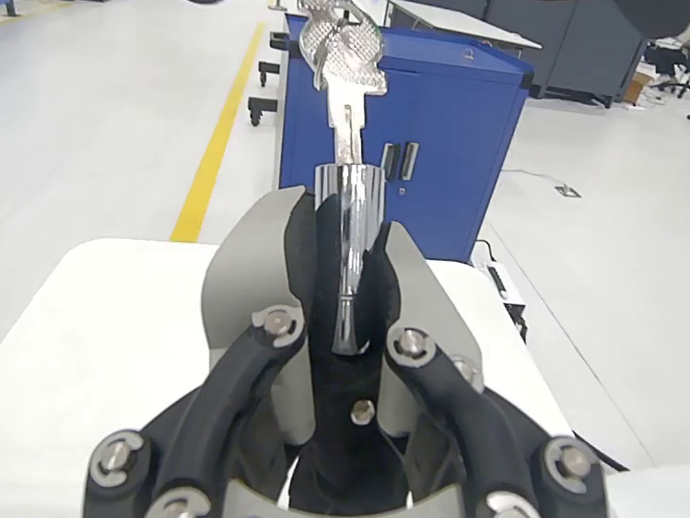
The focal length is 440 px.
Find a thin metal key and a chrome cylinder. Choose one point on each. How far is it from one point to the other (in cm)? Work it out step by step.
Thin metal key: pixel (340, 40), depth: about 13.8 cm
Chrome cylinder: pixel (356, 184), depth: about 12.5 cm
Gap across the image: about 4.7 cm
Depth gap = 13.8 - 12.5 = 1.3 cm
Total distance = sqrt(gap across the image^2 + depth gap^2) = sqrt(4.7^2 + 1.3^2) = 4.9 cm
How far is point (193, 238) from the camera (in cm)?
167.9
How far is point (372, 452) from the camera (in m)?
0.114
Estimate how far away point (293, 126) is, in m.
1.110
